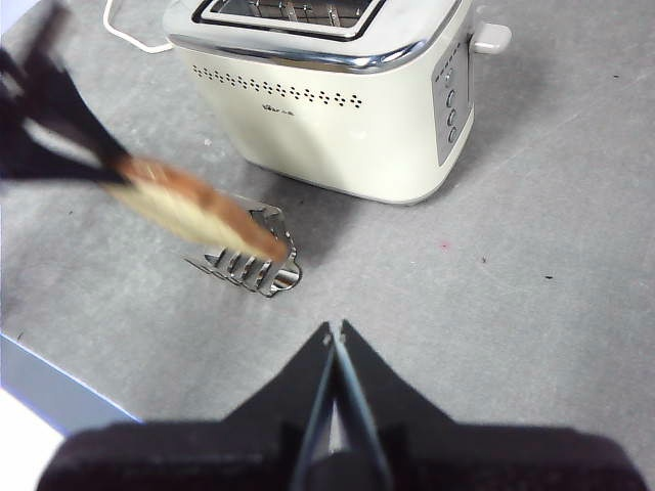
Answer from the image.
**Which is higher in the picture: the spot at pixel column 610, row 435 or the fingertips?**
The fingertips.

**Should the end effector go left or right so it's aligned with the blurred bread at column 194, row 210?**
Left.

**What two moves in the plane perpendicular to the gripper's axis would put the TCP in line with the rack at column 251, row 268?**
Left: 0.087 m, down: 0.122 m.

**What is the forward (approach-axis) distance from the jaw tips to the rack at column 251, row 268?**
0.327 m.

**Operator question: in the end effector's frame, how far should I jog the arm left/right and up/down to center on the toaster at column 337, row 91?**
Right: 0.001 m, up: 0.054 m.

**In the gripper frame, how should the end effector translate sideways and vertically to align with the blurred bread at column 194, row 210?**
Left: 0.099 m, down: 0.023 m.

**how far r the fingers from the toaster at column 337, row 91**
0.261 m.

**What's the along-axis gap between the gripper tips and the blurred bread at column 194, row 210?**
0.206 m.

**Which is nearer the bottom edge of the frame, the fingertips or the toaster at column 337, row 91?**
The fingertips.

